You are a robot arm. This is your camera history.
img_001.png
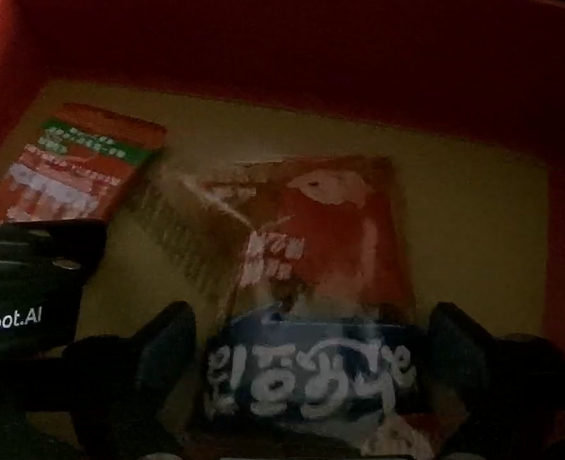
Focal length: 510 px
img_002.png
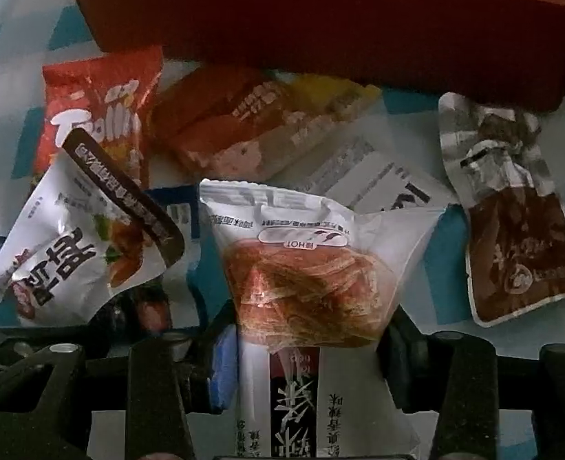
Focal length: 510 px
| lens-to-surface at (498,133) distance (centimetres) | 22 |
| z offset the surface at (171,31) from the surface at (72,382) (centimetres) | 20 |
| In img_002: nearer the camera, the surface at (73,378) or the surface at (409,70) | surface at (73,378) |
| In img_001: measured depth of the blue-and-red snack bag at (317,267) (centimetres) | 15 |
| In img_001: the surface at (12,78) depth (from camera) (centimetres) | 23 |
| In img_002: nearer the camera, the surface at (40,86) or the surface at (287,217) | surface at (287,217) |
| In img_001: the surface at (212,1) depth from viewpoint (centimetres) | 19 |
